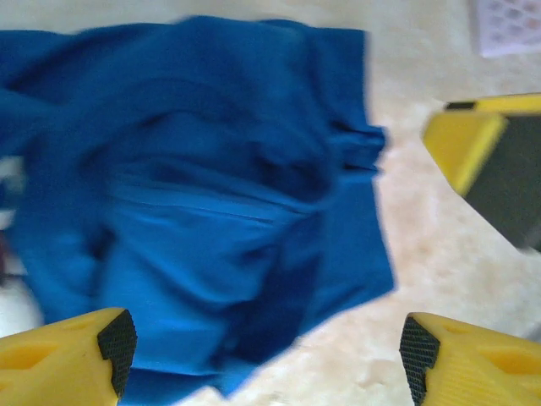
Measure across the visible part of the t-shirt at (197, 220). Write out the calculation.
Physical span ≈ 21.5 cm
Opposite edges: (183, 20), (209, 385)
Span in pixels = √((209 − 183)² + (385 − 20)²) = 366 px
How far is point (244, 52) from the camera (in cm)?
20.7
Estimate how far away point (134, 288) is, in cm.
16.3
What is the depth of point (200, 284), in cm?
17.7
